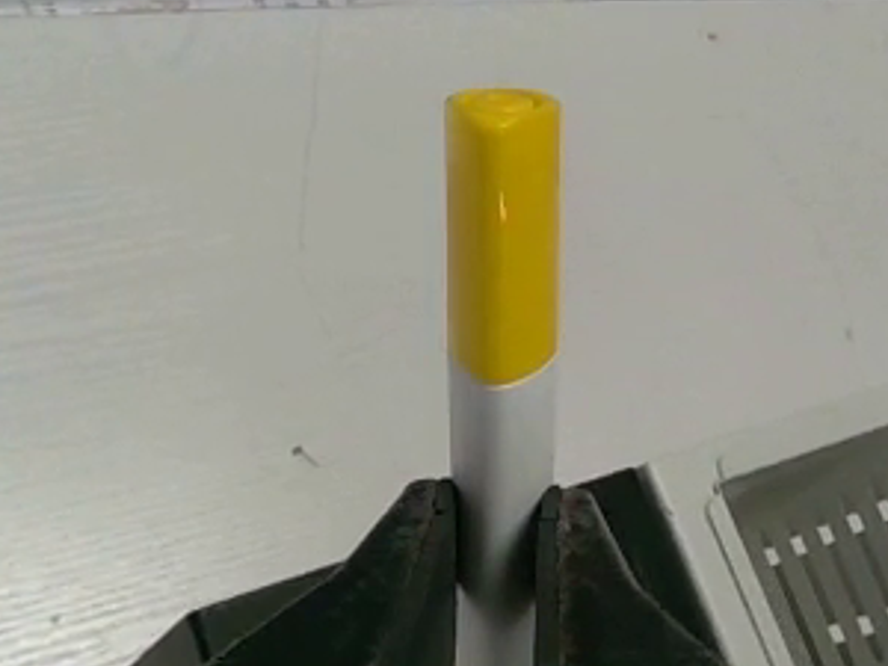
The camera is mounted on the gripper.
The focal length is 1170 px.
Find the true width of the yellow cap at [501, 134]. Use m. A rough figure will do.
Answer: around 0.01m
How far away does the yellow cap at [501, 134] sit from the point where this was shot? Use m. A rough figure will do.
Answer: around 0.12m
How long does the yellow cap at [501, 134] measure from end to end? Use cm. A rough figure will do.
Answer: around 3cm
